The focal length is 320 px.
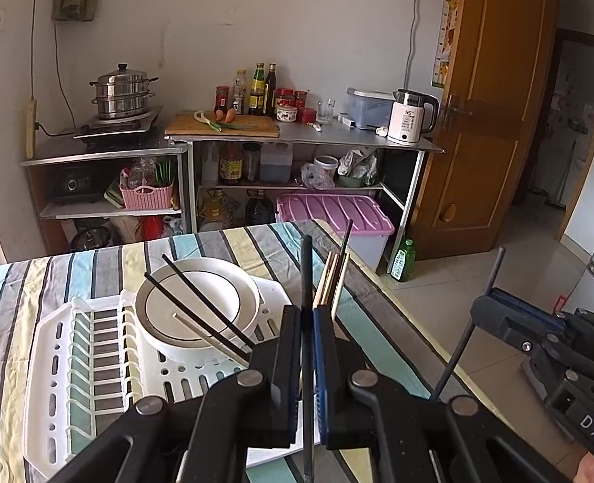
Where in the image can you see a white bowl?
(197, 305)

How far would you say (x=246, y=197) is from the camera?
1708mm

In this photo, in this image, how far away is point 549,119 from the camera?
253.3cm

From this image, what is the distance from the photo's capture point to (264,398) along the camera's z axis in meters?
0.077

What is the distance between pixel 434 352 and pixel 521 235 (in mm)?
2578

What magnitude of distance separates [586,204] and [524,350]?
3091 millimetres

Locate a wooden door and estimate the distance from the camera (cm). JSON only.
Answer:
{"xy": [496, 99], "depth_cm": 135.8}

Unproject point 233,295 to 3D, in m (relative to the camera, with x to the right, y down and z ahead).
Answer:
(-0.079, 0.067, 0.393)

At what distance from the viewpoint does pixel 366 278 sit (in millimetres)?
567

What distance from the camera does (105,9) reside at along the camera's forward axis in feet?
3.431

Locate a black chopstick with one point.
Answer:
(306, 274)

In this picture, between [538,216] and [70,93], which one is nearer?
[70,93]

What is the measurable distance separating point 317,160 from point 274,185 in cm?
25.7

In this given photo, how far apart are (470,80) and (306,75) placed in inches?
32.52

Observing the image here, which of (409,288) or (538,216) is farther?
(538,216)

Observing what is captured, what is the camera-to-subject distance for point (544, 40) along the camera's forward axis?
1.181 meters

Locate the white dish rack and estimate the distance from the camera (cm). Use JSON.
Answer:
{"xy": [66, 368], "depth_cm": 31.9}

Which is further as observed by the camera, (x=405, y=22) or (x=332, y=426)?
(x=405, y=22)

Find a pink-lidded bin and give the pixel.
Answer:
(333, 215)

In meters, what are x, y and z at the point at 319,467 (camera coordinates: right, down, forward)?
(0.022, 0.242, 0.285)

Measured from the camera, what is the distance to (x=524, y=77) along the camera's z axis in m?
1.311

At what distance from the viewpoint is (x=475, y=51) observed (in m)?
1.190
